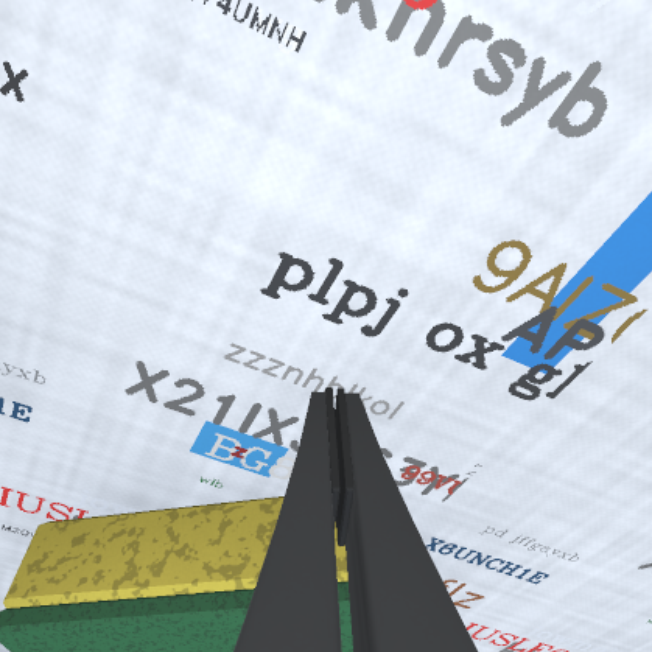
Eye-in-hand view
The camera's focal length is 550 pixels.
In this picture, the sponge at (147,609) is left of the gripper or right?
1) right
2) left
2
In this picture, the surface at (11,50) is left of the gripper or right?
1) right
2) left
2
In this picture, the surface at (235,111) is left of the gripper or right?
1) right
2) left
2
